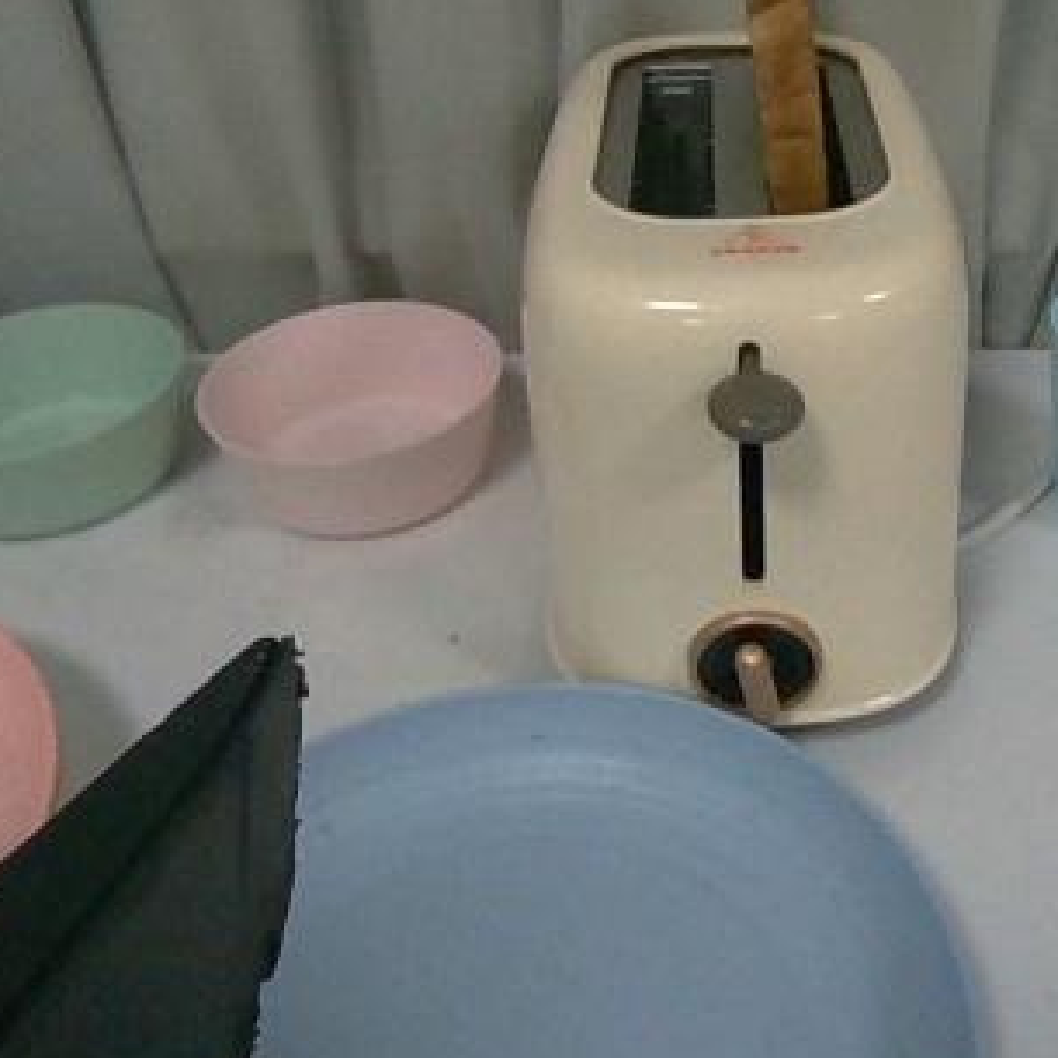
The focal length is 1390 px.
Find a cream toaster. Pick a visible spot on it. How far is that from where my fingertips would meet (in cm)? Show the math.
Where the fingertips would meet: at (807, 646), depth ≈ 10.0 cm
Cream toaster: at (747, 372), depth ≈ 34.9 cm
Ahead = object depth − fingertip depth = 34.9 − 10.0 = 24.9 cm
Right of the fingertips ≈ 0.4 cm
Down from the fingertips ≈ -1.3 cm
Straight-line distance = √(ahead² + right² + down²) = √(24.9² + 0.4² + (-1.3)²) = 24.9 cm
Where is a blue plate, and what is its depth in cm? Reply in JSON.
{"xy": [594, 917], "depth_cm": 37.4}
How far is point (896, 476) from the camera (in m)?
0.38
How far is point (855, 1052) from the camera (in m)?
0.33
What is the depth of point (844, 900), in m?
0.37
